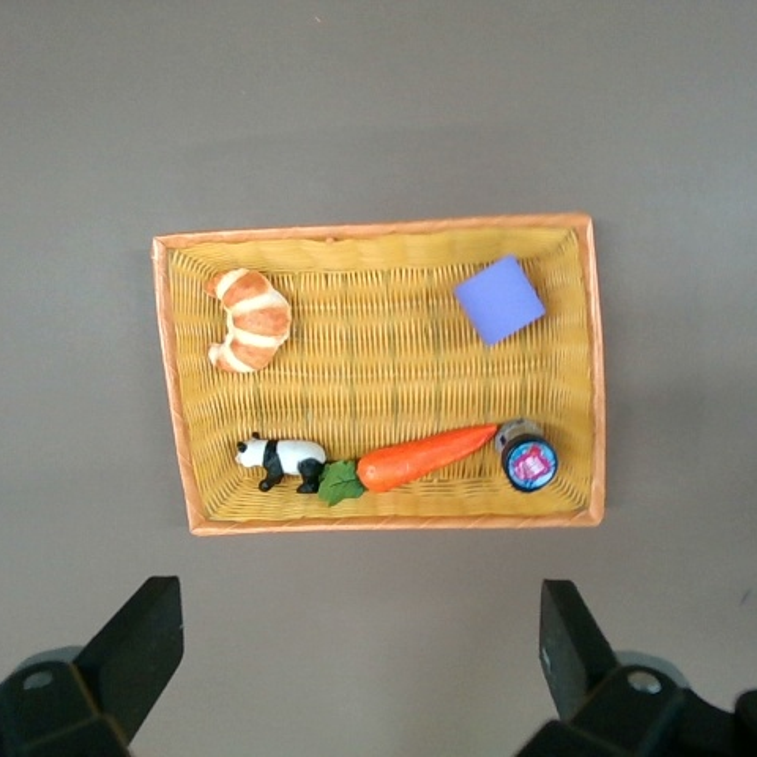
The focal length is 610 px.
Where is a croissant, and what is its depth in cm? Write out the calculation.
Location: (251, 320)
Endpoints: (249, 270), (249, 372)
Apparent span = 372 − 270 = 102 px
Actual span ≈ 9.7 cm
Distance = focal length × actual span ÷ apparent span = 610 × 9.7 ÷ 102 = 58.0 cm
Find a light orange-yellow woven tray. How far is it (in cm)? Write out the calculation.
Location: (379, 514)
Endpoints: (168, 390), (603, 368)
Apparent span = √((603 − 168)² + (390 − 368)²) = 436 px
Actual span ≈ 39.9 cm
Distance = focal length × actual span ÷ apparent span = 610 × 39.9 ÷ 436 = 55.8 cm
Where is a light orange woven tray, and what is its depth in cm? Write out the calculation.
Location: (379, 235)
Endpoints: (167, 384), (604, 369)
Apparent span = √((604 − 167)² + (384 − 369)²) = 437 px
Actual span ≈ 39.9 cm
Distance = focal length × actual span ÷ apparent span = 610 × 39.9 ÷ 437 = 55.7 cm
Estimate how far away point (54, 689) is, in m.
0.102
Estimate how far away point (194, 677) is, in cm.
67.8
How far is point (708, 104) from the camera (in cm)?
57.3
